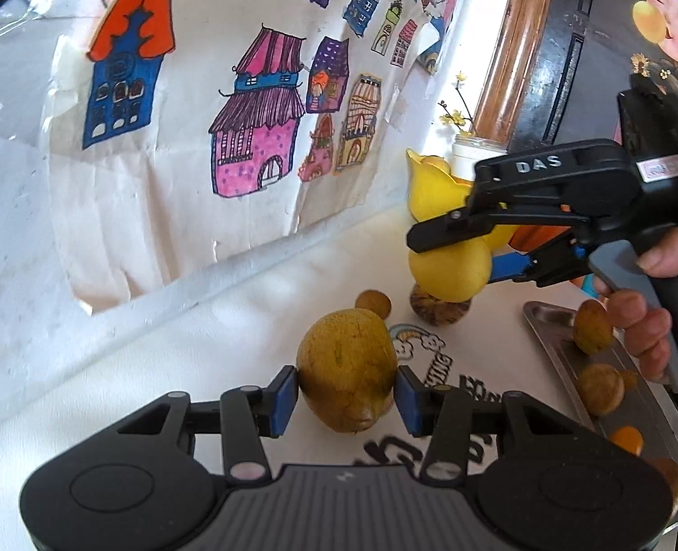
Input: is the brownish-yellow fruit at pixel (x=347, y=368) more distant from the lens than the surface at (x=273, y=226)
Output: No.
Input: Compare the depth of the surface at (x=499, y=264) and the surface at (x=379, y=349). Which is farther?
Output: surface at (x=499, y=264)
Input: does the surface at (x=536, y=161) exceed 22 centimetres in distance from the camera
Output: No.
Input: Let me check the distance from the brownish-yellow fruit at pixel (x=347, y=368) to the surface at (x=379, y=349). Use centimeters. Just the number.
Output: 1.7
